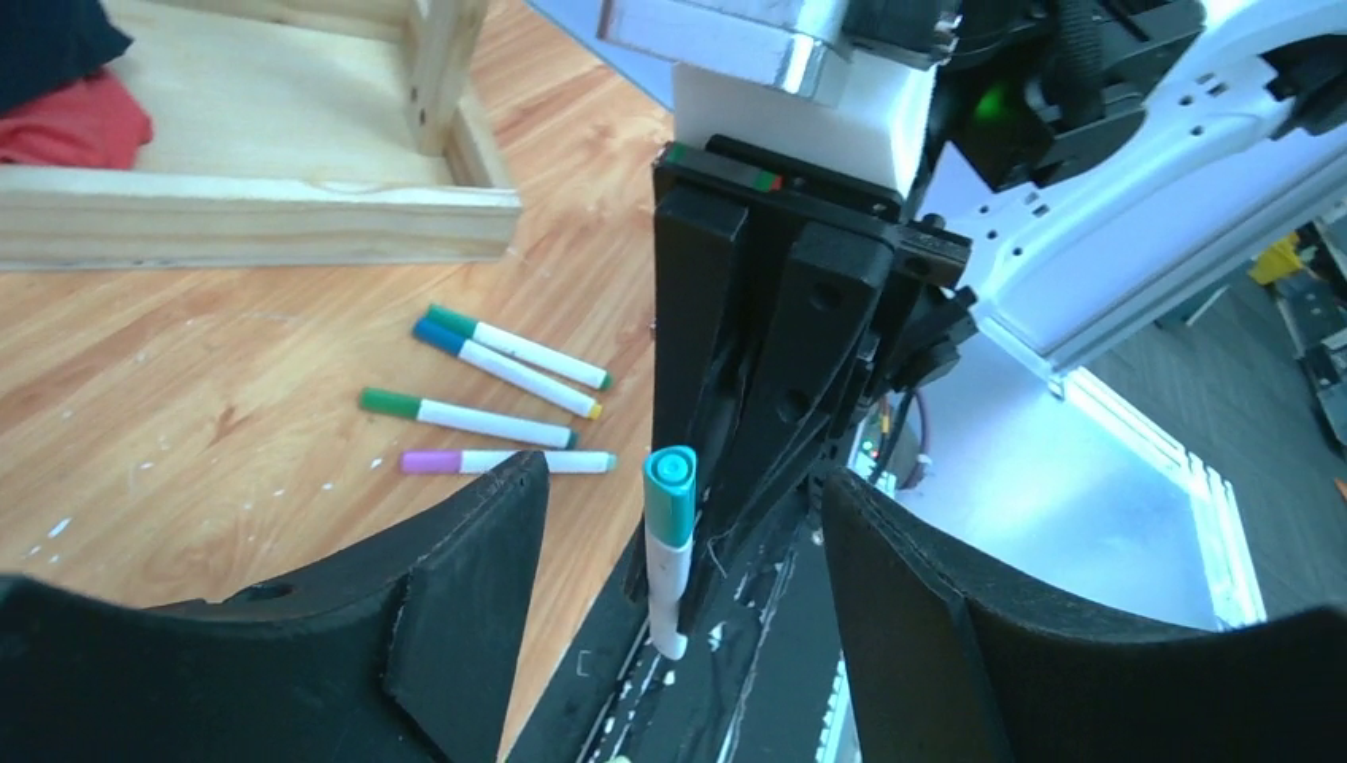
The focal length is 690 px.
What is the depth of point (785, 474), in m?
0.223
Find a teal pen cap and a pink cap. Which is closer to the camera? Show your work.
Teal pen cap: pixel (671, 464), depth ~ 15.1 cm
Pink cap: pixel (423, 461), depth ~ 36.1 cm
Compare the depths: 15.1 < 36.1
Closer to the camera: teal pen cap
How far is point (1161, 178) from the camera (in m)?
0.387
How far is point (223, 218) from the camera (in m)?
0.347
